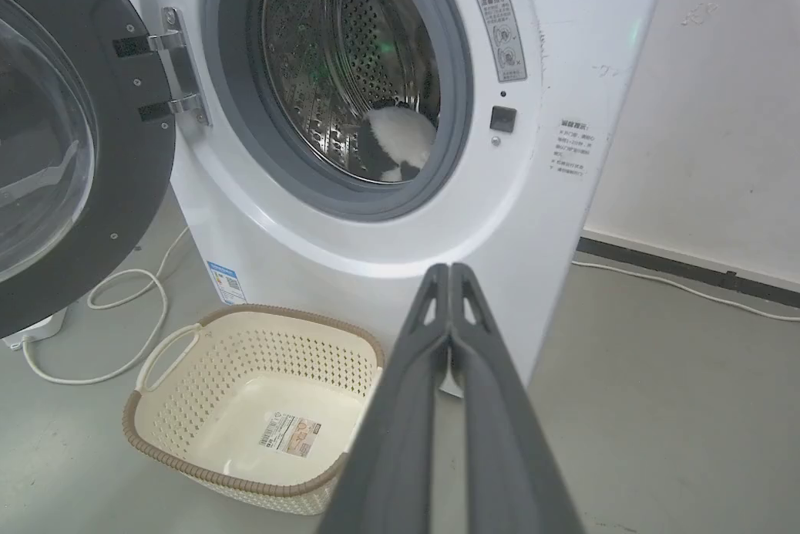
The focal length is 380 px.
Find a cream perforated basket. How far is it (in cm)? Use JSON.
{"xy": [248, 415], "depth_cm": 59.9}
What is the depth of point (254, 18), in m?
0.46
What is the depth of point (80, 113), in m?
0.34
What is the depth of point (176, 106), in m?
0.47
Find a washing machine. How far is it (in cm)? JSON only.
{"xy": [214, 83], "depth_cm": 46.1}
